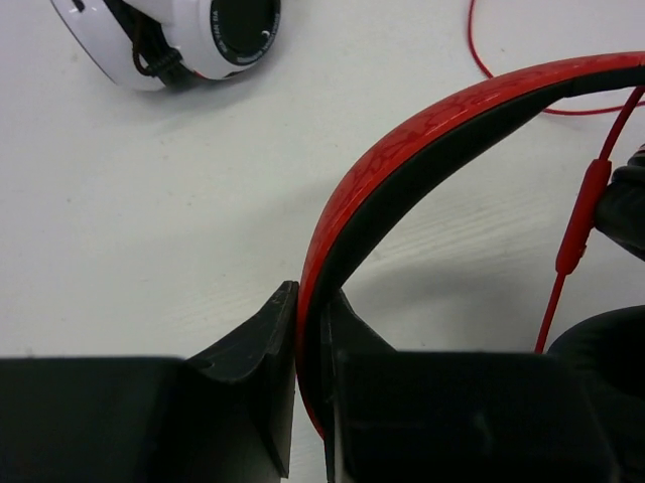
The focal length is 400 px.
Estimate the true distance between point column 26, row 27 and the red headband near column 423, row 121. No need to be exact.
0.42 m.
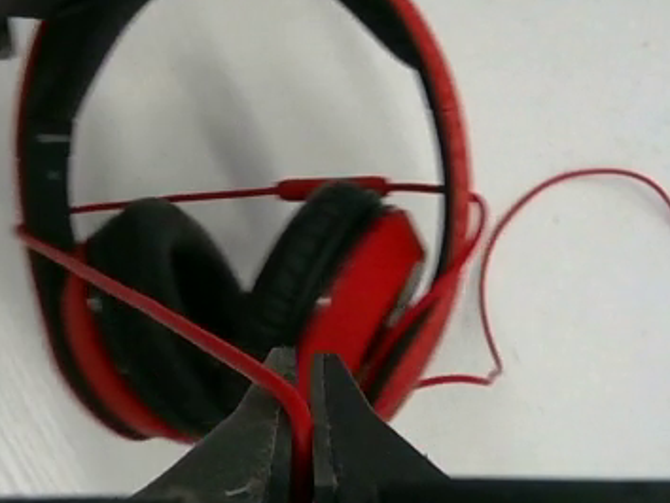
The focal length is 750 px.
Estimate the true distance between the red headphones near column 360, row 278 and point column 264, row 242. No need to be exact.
0.16 m.
